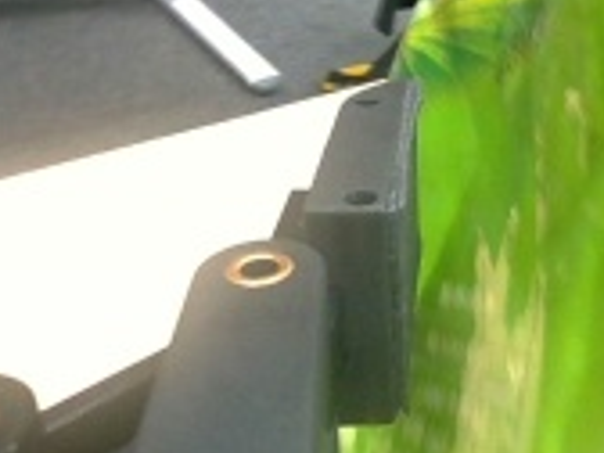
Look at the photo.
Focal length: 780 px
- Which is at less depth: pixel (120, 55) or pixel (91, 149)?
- Pixel (91, 149).
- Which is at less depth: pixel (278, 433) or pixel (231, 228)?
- Pixel (278, 433).
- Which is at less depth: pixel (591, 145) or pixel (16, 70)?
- Pixel (591, 145).
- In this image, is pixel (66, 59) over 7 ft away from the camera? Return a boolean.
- False
